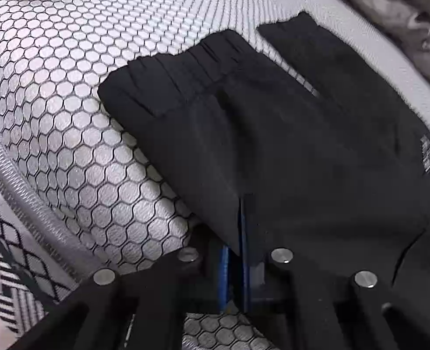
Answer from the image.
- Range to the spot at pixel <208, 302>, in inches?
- 2.8 in.
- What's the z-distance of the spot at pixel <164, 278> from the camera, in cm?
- 7.6 cm.
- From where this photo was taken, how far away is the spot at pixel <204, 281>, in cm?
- 7.9 cm.
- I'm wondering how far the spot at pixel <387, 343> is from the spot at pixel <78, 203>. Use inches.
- 4.6 in.
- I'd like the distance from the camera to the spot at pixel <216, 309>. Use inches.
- 2.9 in.
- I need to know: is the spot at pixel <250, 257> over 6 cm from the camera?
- Yep.
